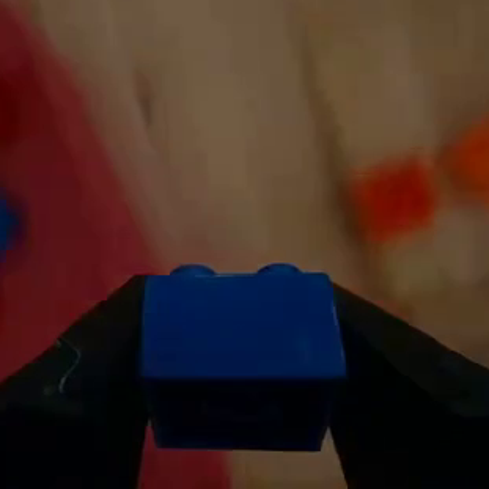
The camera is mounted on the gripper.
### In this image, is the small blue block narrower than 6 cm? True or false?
true

